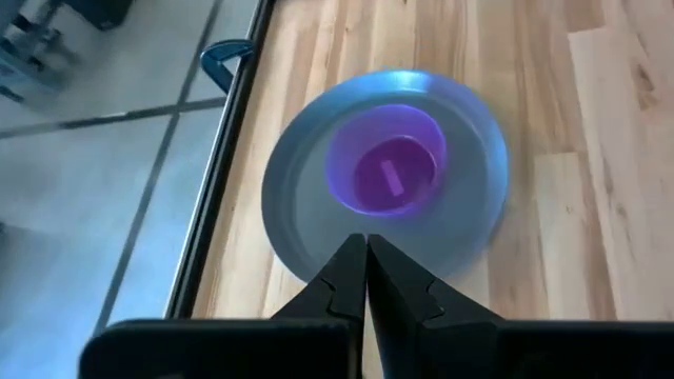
approach-axis distance from the fingertips to the plate at (440, 235) - 20 cm.
sideways alignment to the plate at (440, 235) - Right by 9 cm.
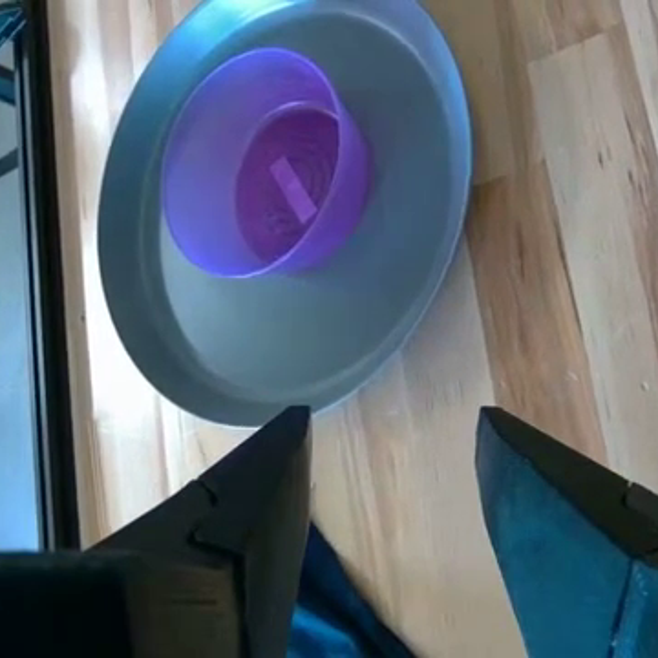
approach-axis distance from the fingertips to the plate at (245, 346) - 24 cm.
sideways alignment to the plate at (245, 346) - Left by 7 cm.
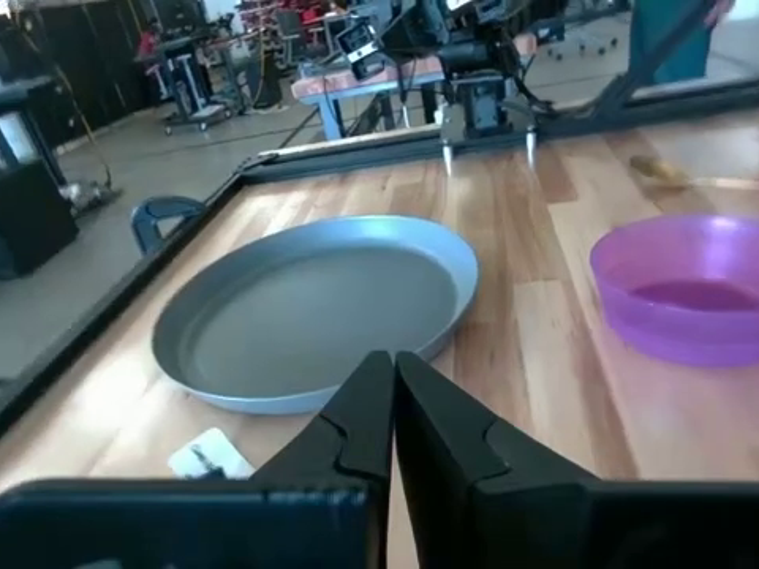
approach-axis distance from the fingertips to the bowl at (713, 282) - 23 cm.
sideways alignment to the bowl at (713, 282) - Right by 23 cm.
